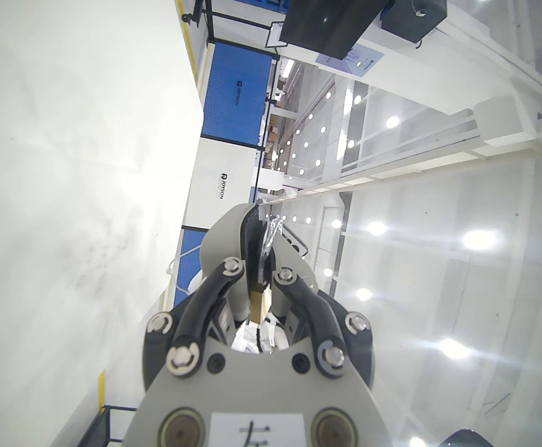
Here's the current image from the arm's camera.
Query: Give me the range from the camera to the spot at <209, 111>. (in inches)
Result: The camera is 119.5in from the spot at <209, 111>.
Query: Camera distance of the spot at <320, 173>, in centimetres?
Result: The camera is 777.0cm from the spot at <320, 173>.
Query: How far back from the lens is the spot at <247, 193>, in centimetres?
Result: It's about 324.7cm away.
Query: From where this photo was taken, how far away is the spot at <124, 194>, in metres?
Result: About 0.275m from the camera.
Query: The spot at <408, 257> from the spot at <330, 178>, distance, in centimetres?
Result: My estimate is 359.0cm.
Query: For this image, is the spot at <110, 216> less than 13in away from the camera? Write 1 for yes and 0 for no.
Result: 1
